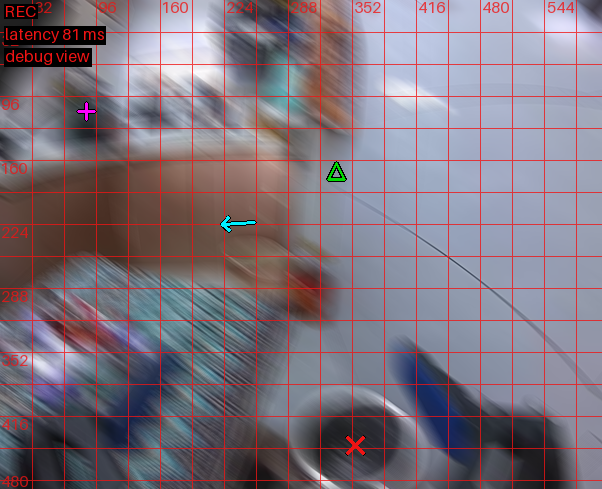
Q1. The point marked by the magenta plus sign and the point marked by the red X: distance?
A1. 1789 millimeters

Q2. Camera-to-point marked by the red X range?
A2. 495 millimeters

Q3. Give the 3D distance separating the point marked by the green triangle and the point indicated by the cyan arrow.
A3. 614 millimeters

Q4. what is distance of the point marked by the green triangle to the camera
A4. 1083 millimeters

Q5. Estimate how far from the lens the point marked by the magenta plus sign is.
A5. 918 millimeters

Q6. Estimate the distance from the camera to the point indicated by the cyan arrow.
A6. 1297 millimeters

